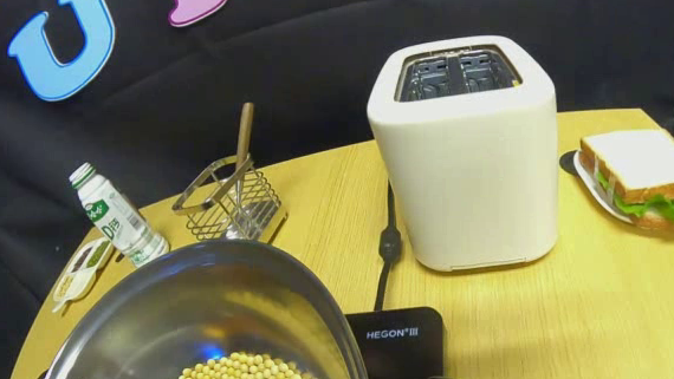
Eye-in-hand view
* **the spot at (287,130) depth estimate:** 74.0 centimetres
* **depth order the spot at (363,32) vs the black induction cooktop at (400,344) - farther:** the spot at (363,32)
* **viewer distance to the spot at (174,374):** 22.9 centimetres
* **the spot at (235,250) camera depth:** 21.5 centimetres
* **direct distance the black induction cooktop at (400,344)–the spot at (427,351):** 1.8 centimetres
